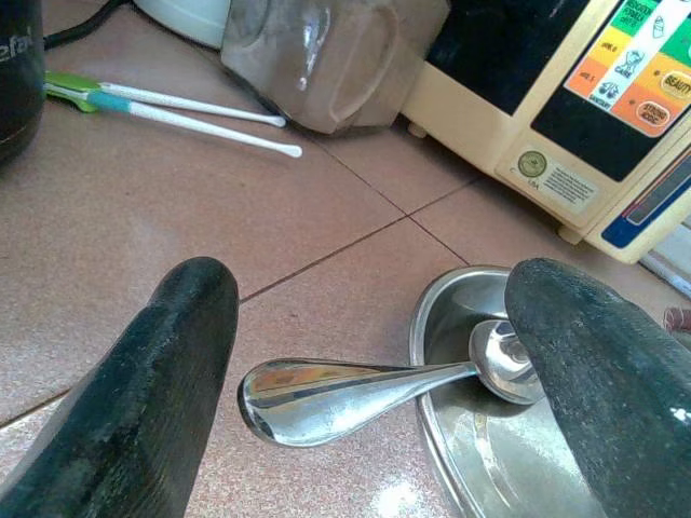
The photo places the reddish tile counter near (163, 206) at a depth of 19.7 centimetres.
The estimated distance from the spot at (163, 425) to the reddish tile counter near (163, 206) is 15.4 centimetres.
From the lens, the spot at (116, 353) is about 6.5 centimetres away.
From the spot at (434, 95) to the spot at (314, 256) it is 19.4 centimetres.
Along the camera's viewing axis, the spot at (434, 95) is 33.5 centimetres out.
The camera's distance to the spot at (314, 256) is greater than its distance to the spot at (460, 499) by 9.2 centimetres.
The vector from the spot at (648, 16) to the spot at (460, 499) has a length of 28.6 centimetres.
Measured from the camera, the spot at (648, 16) sits behind the spot at (163, 425) by 19.0 centimetres.
